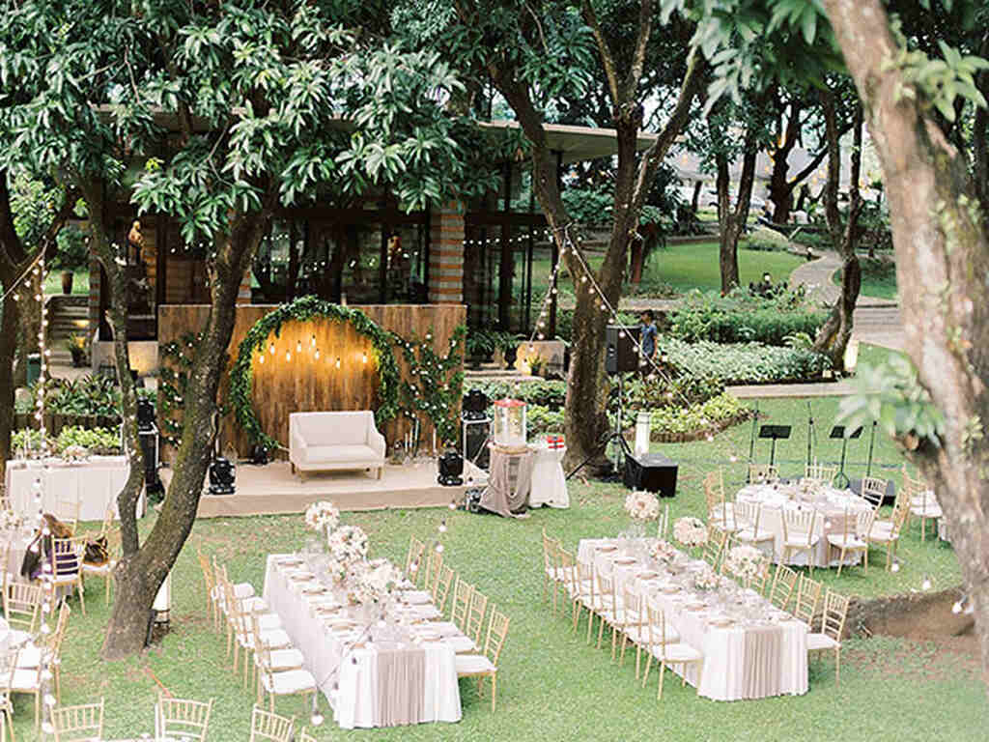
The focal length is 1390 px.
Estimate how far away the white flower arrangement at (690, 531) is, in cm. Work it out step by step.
Edge pixels: (672, 531), (708, 531)
True size ≈ 31.2 cm
Apparent size = 708 − 672 = 36 px
Depth = focal length × true size / apparent size = 1390 × 31.2 / 36 = 1204.7 cm
